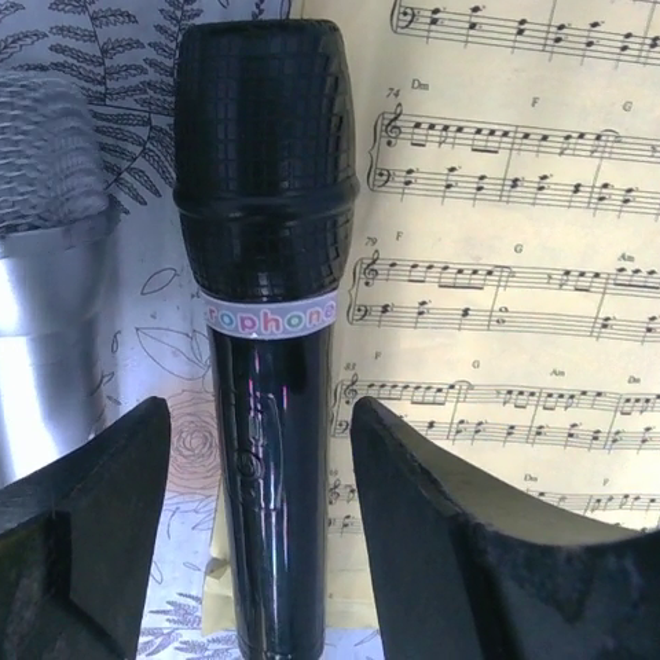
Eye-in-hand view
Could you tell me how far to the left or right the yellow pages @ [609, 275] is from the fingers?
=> 11.2 cm to the right, approximately.
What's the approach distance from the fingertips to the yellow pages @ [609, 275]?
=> That'd be 5.5 cm.
